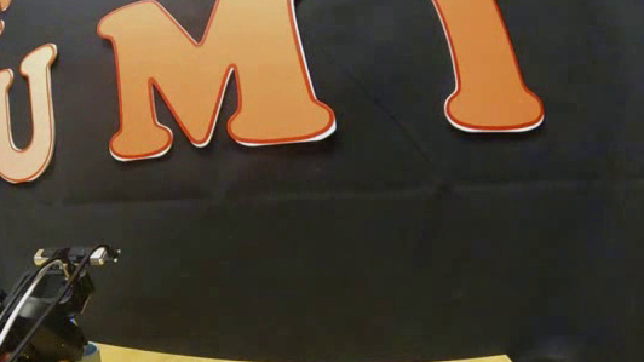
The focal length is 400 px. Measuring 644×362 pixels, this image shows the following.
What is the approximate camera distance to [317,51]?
0.497 meters

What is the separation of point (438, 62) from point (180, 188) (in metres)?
0.421

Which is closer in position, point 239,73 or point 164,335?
point 239,73

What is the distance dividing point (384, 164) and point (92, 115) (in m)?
0.465

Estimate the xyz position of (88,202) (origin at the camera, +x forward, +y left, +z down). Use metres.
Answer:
(0.567, 0.388, 0.038)

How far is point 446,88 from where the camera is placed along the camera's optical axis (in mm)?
481

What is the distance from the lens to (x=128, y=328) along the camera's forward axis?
575 millimetres

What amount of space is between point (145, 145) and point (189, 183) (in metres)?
0.097

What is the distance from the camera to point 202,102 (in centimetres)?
52.2

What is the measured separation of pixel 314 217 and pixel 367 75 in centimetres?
22.1

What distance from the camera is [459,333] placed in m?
0.512

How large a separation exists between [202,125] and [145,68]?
0.144 m

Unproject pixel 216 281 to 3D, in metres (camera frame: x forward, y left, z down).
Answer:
(0.548, 0.153, 0.171)

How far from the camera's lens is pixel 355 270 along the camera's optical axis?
1.709 feet

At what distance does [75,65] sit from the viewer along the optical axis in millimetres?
554

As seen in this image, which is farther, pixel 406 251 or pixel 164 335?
pixel 164 335

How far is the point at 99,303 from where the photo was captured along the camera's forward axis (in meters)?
0.578

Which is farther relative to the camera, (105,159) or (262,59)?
(105,159)

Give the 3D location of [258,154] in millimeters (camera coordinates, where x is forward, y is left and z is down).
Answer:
(520, 85, -40)

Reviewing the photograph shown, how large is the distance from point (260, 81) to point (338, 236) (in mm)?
252

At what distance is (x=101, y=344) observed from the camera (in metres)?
0.582
